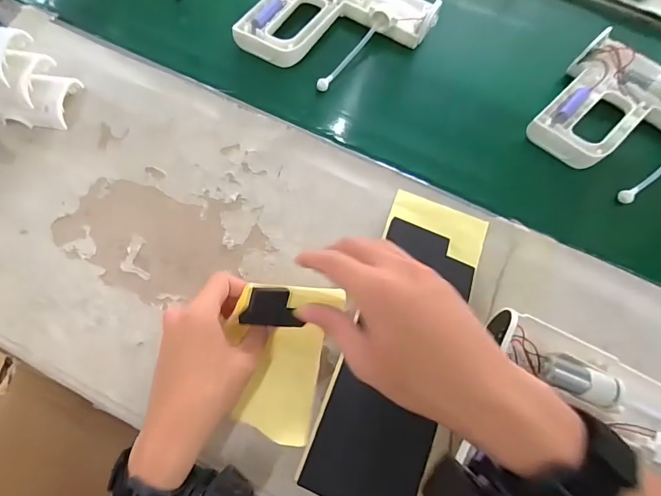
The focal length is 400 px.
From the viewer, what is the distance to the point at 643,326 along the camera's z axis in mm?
426

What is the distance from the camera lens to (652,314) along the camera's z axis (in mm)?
430

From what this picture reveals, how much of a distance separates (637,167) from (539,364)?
28.0 centimetres

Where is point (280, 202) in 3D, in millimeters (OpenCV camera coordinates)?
(-55, -48, 416)

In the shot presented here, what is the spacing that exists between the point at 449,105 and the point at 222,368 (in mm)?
412

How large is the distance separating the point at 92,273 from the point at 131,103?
19.8cm

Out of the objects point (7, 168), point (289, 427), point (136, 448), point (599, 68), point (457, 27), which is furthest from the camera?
point (457, 27)

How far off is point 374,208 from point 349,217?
2.8 centimetres

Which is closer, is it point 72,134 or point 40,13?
point 72,134

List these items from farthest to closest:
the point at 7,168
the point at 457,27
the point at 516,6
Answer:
the point at 516,6
the point at 457,27
the point at 7,168

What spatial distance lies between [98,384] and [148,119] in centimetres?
27.9

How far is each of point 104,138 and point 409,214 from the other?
0.341 m

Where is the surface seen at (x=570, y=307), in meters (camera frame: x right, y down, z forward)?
(0.225, 0.057, 0.418)

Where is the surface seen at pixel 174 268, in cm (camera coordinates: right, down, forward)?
(-15.6, 2.0, 37.6)

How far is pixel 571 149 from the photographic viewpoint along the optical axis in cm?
49.1

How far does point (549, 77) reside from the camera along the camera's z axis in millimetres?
550

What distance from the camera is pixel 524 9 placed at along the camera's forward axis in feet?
2.182

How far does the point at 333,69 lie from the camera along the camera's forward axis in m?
0.501

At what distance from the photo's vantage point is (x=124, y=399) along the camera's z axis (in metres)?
0.328

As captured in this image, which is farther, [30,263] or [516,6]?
[516,6]

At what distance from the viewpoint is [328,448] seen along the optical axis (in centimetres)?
34.2

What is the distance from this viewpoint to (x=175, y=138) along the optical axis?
41.9 cm

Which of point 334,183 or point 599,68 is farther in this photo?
point 599,68
